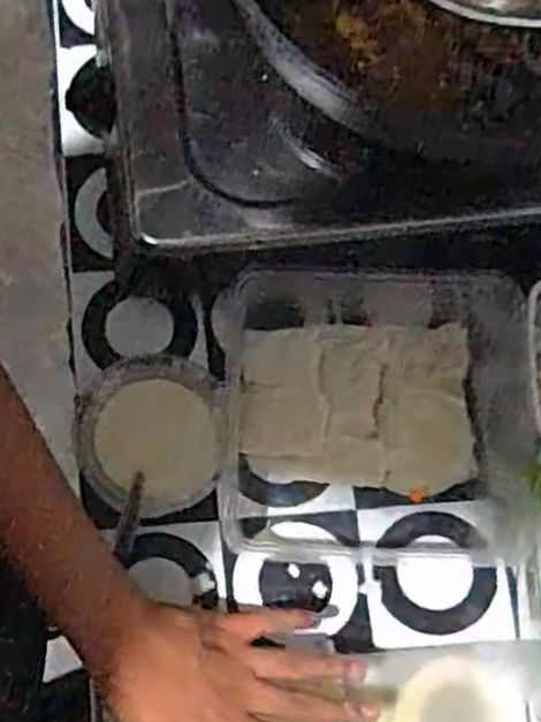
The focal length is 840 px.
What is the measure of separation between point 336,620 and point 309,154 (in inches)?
12.46

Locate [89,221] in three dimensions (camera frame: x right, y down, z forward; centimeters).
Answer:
(-14.7, -11.0, 67.0)

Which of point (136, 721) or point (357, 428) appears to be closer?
point (136, 721)

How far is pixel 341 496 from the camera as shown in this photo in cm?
61.0

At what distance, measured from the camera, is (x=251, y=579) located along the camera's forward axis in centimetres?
58.8

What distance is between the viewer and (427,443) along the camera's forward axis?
0.613 m

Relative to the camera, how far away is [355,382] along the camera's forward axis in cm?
62.1

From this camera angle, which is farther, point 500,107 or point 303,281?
point 303,281

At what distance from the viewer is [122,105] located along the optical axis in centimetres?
62.0

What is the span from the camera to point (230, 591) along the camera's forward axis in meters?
0.583

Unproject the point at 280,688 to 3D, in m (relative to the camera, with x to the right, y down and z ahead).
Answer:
(0.006, 0.203, 0.507)

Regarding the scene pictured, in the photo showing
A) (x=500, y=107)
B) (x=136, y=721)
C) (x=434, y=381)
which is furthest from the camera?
(x=434, y=381)

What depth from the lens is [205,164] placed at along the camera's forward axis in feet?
2.038

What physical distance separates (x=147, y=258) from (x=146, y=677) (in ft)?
1.037

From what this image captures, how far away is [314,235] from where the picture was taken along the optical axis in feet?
1.816

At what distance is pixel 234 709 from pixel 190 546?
0.426 feet

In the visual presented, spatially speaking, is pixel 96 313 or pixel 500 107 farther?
pixel 96 313

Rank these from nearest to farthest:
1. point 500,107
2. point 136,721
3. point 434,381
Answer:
1. point 136,721
2. point 500,107
3. point 434,381

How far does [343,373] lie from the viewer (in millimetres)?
624

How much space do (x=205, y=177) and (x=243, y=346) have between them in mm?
126

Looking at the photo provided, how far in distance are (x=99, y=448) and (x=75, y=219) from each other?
20.2cm

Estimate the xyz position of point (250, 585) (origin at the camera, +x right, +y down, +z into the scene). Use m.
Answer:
(-0.015, 0.161, 0.587)

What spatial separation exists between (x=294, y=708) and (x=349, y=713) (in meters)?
0.037
